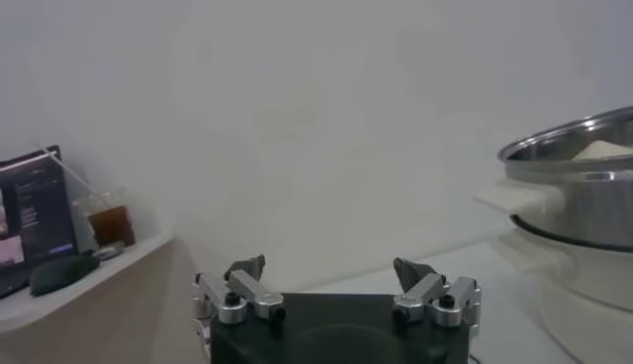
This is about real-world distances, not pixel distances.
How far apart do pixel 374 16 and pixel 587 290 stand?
55.0cm

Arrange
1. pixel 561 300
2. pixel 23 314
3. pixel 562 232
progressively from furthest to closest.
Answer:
pixel 23 314, pixel 561 300, pixel 562 232

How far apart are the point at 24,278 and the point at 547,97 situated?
1.062 metres

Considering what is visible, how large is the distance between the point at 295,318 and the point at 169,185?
0.646 meters

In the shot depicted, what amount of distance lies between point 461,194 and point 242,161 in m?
0.459

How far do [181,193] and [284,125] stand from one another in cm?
27.1

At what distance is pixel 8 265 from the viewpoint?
0.682 meters

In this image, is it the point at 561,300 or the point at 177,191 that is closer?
the point at 561,300

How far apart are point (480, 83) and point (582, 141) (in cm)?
25.6

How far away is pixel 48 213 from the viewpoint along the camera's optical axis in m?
0.691

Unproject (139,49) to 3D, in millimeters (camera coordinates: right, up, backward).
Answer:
(-364, 272, -660)

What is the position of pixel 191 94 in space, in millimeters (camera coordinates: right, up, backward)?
(-261, 183, -669)

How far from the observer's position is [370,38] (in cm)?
63.0

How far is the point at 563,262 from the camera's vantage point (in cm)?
29.6

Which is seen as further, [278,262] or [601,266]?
[278,262]

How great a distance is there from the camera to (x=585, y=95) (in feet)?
2.009

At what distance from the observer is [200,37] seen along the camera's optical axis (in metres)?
0.648

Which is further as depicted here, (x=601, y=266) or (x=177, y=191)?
(x=177, y=191)

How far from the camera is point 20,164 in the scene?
69.4cm

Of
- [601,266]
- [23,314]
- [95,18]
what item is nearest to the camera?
[601,266]

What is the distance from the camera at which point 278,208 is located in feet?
2.289

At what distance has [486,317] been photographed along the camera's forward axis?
449mm

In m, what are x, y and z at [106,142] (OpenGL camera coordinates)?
(-0.459, 0.087, -0.699)
